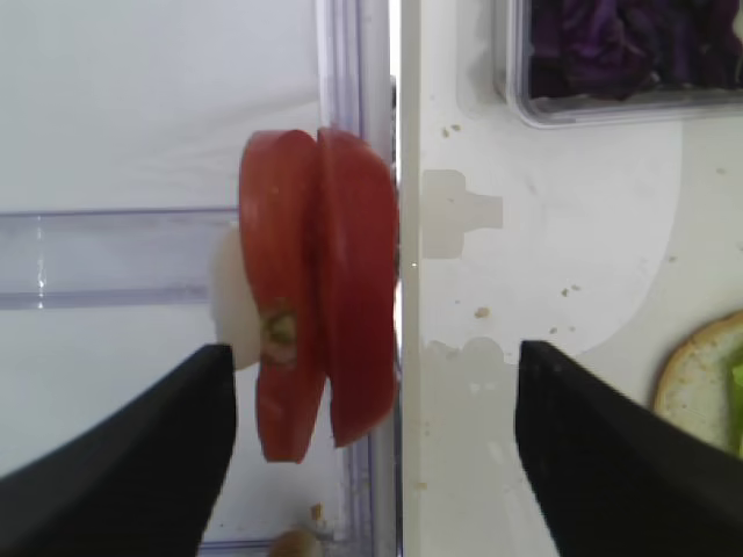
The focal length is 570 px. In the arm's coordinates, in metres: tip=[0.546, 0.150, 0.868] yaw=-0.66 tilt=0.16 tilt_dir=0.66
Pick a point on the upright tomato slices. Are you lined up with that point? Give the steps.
Upright tomato slices: at (320, 291)
Where the gripper would land: (374, 355)
Gap right in the picture ≈ -0.013 m
Gap up in the picture ≈ 0.013 m
Picture right, in the arm's axes = (cos(yaw), sin(yaw)) = (cos(-0.66), sin(-0.66)) = (0.790, -0.613)
Picture up, in the arm's axes = (-sin(yaw), cos(yaw)) = (0.613, 0.790)
Move = gap right × picture right + gap up × picture up = -0.013 × (0.790, -0.613) + 0.013 × (0.613, 0.790) = (-0.002, 0.018) m
Goal = tip + move = (0.546, 0.150) + (-0.002, 0.018) = (0.544, 0.168) m
Length of the move = √((-0.002)² + 0.018²) = 0.018 m
Lined up (within 0.02 m)? 0.018 < 0.02, so yes
